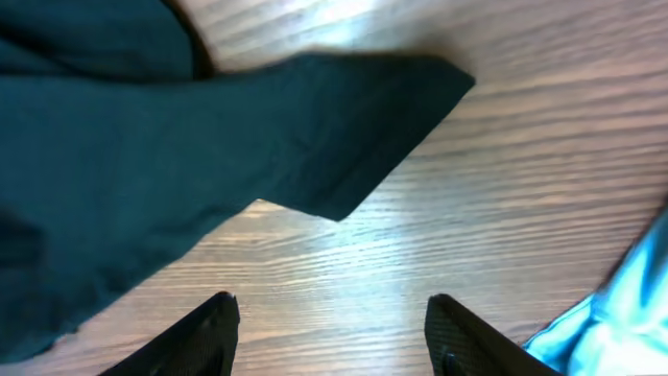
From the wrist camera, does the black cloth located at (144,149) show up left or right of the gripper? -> left
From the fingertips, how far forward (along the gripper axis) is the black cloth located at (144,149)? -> 13.3 centimetres
